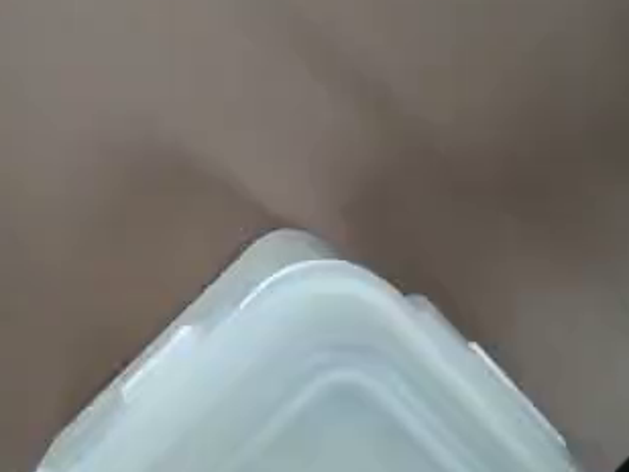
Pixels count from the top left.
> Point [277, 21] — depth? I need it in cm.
26.7 cm
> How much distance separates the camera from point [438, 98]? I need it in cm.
27.7 cm
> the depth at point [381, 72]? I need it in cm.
27.4 cm
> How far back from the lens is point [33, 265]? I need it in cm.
27.0 cm
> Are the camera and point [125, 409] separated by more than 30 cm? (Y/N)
N
